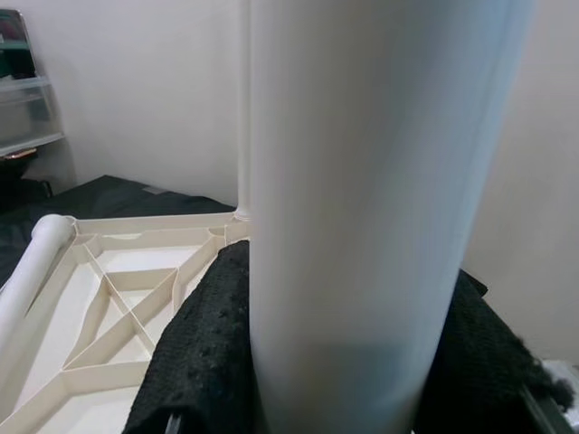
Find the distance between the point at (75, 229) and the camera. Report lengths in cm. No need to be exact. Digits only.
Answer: 60
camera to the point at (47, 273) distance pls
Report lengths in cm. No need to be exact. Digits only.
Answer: 52
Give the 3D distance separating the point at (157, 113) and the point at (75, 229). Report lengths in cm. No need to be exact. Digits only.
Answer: 31
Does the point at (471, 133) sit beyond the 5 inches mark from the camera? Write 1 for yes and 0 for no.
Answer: 0
